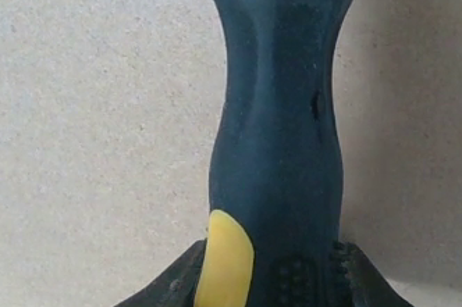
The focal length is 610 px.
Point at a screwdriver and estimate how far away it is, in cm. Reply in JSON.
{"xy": [270, 306], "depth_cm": 10.1}
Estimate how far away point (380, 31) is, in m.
0.12
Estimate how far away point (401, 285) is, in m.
0.16
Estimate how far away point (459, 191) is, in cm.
13.5
